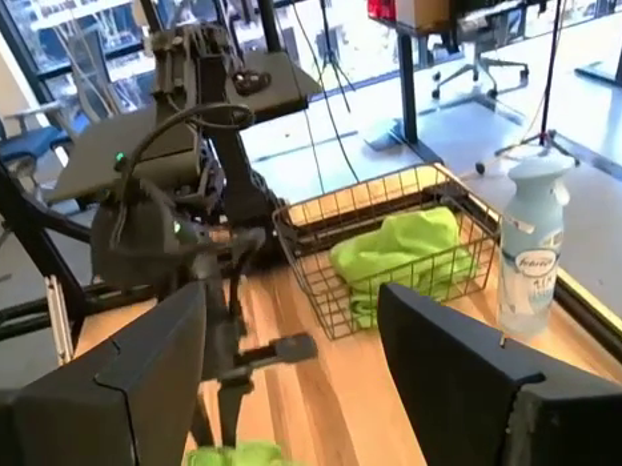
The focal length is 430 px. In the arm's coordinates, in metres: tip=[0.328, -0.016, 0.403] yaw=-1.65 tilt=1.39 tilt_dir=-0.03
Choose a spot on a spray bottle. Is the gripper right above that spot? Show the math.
Spray bottle: pixel (532, 221)
Spot straight below the gripper: below the picture
Offset right in the picture ≈ 0.229 m
Offset up in the picture ≈ 0.301 m
Picture right, in the arm's axes = (cos(yaw), sin(yaw)) = (cos(-1.65), sin(-1.65)) = (-0.079, -0.997)
Picture up, in the arm's axes = (-sin(yaw), cos(yaw)) = (0.997, -0.079)
Move = offset right × picture right + offset up × picture up = 0.229 × (-0.079, -0.997) + 0.301 × (0.997, -0.079) = (0.282, -0.252) m
Target = tip + move = (0.328, -0.016) + (0.282, -0.252) = (0.610, -0.268) m
Length of the move = √(0.282² + (-0.252)²) = 0.378 m
Lined up (within 0.02 m)? 0.378 ≥ 0.02, so no
